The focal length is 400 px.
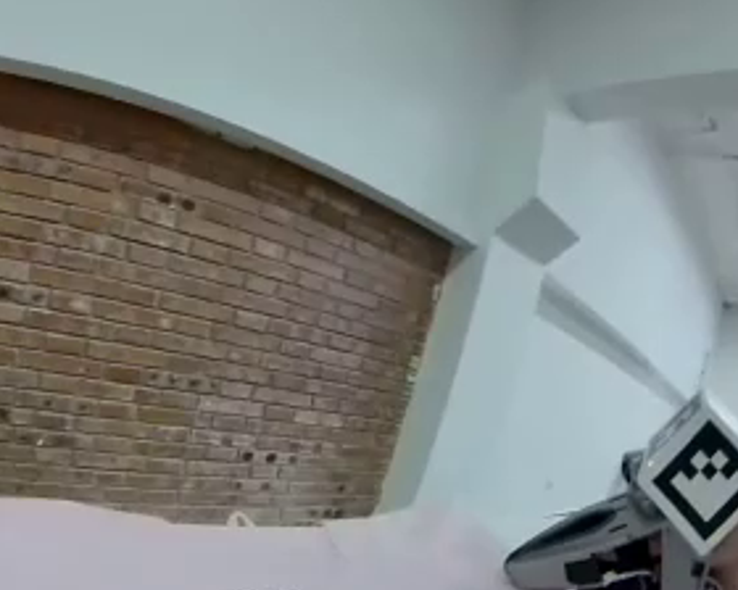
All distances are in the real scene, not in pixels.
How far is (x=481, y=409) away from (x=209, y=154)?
1406 millimetres

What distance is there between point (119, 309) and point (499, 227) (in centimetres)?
138.3

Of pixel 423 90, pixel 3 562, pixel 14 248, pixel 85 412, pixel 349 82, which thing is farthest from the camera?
pixel 423 90

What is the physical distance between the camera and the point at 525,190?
5.101 feet

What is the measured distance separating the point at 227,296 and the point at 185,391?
1.076 ft

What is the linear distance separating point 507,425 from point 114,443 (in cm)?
199.3

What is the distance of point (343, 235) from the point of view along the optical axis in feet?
4.738

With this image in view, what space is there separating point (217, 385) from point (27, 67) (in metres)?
1.052

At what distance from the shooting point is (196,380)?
1133 mm

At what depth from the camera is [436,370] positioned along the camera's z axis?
164.3cm

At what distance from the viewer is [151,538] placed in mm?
186

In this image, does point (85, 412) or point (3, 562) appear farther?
point (85, 412)

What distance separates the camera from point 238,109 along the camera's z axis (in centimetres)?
107.1

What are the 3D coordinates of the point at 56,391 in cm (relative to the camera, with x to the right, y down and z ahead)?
(-86.7, 22.9, 87.4)

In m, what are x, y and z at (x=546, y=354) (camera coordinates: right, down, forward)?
(1.053, 0.310, 2.344)

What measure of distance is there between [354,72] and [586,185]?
3.580 ft

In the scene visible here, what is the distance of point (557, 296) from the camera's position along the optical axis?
7.400 ft

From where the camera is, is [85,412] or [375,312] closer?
[85,412]

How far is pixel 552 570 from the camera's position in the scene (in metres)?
0.244

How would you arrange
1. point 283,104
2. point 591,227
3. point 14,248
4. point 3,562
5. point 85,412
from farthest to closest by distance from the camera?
point 591,227 → point 283,104 → point 85,412 → point 14,248 → point 3,562

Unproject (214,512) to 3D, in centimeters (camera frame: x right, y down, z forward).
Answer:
(-52.6, 75.5, 117.7)

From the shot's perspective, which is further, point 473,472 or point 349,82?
point 473,472

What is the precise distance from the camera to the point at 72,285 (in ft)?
2.988
